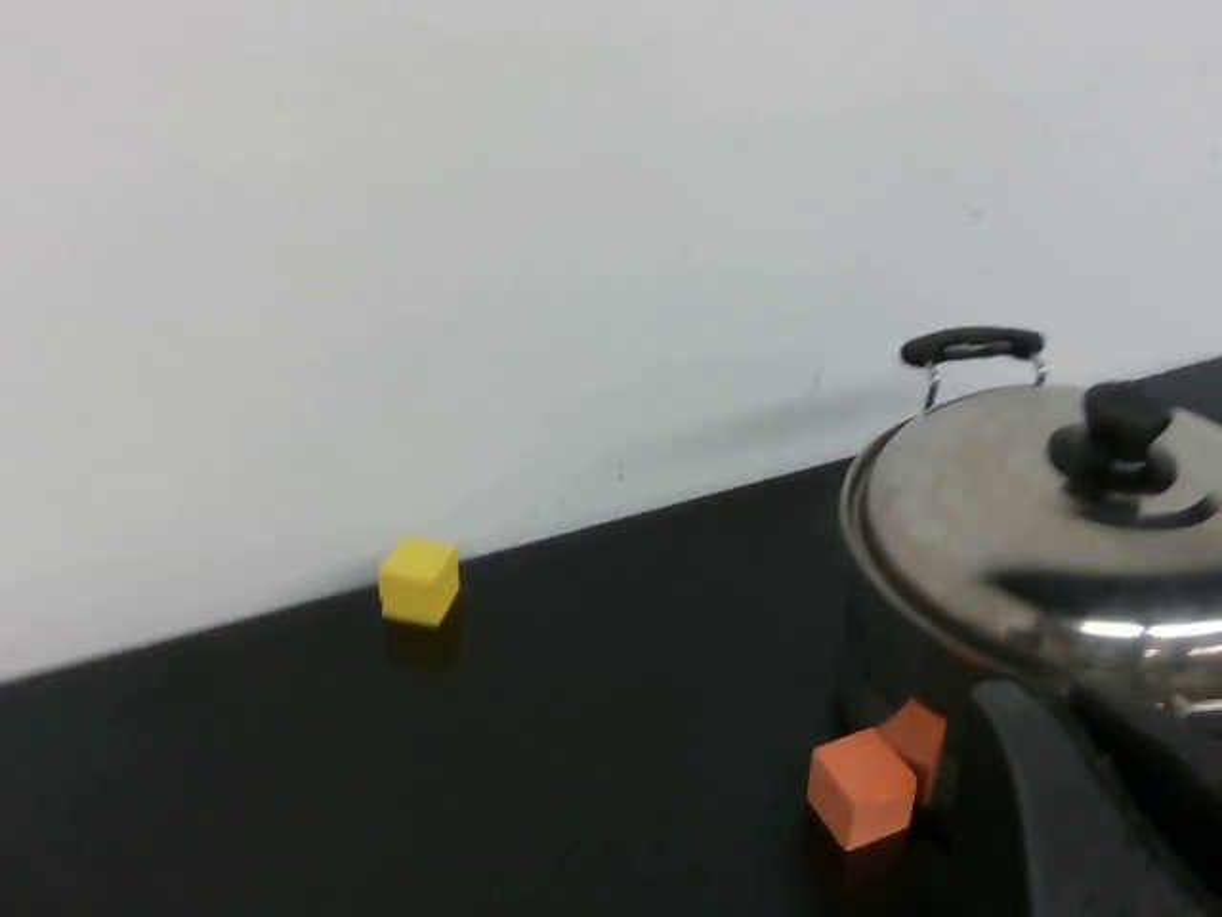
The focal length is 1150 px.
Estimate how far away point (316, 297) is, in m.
0.618
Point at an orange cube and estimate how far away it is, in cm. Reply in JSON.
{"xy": [860, 788], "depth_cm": 54.0}
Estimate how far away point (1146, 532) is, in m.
0.480
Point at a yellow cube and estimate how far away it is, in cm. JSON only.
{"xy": [417, 583], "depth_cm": 66.7}
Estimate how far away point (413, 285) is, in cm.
63.5
